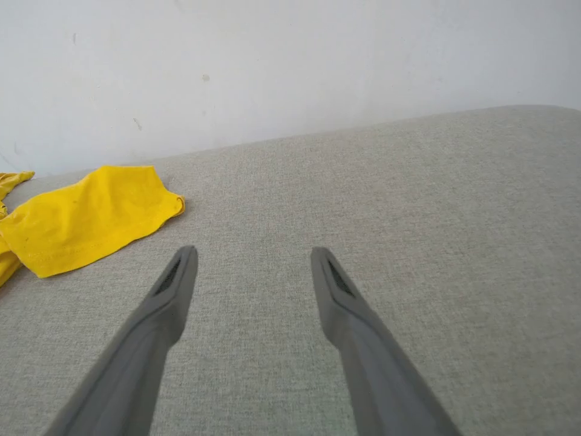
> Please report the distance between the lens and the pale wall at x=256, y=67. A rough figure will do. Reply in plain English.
The pale wall at x=256, y=67 is at a depth of 39 cm.
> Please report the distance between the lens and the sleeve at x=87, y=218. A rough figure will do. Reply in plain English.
The sleeve at x=87, y=218 is at a depth of 23 cm.
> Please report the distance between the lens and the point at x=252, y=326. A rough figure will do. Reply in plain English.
The point at x=252, y=326 is at a depth of 17 cm.
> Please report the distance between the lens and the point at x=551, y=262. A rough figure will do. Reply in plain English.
The point at x=551, y=262 is at a depth of 19 cm.
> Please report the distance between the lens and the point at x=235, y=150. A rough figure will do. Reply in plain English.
The point at x=235, y=150 is at a depth of 33 cm.
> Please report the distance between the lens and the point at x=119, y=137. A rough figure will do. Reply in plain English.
The point at x=119, y=137 is at a depth of 45 cm.
